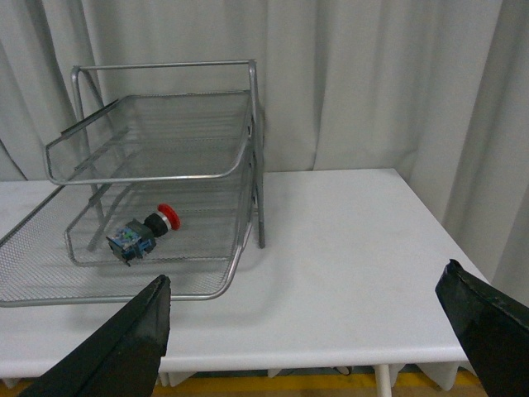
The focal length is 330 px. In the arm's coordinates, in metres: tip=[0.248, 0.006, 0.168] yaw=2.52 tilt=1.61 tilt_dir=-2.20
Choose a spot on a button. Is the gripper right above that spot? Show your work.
Button: pixel (145, 232)
Where the gripper would land: below the image
Gap right in the image ≈ -0.146 m
Gap up in the image ≈ 0.233 m
Image right, in the arm's axes = (cos(yaw), sin(yaw)) = (cos(2.52), sin(2.52)) = (-0.813, 0.582)
Image up, in the arm's axes = (-sin(yaw), cos(yaw)) = (-0.582, -0.813)
Move = gap right × image right + gap up × image up = -0.146 × (-0.813, 0.582) + 0.233 × (-0.582, -0.813) = (-0.017, -0.274) m
New position = tip + move = (0.248, 0.006) + (-0.017, -0.274) = (0.231, -0.268) m
Length of the move = √((-0.017)² + (-0.274)²) = 0.275 m
Lined up (within 0.02 m)? 0.275 ≥ 0.02, so no
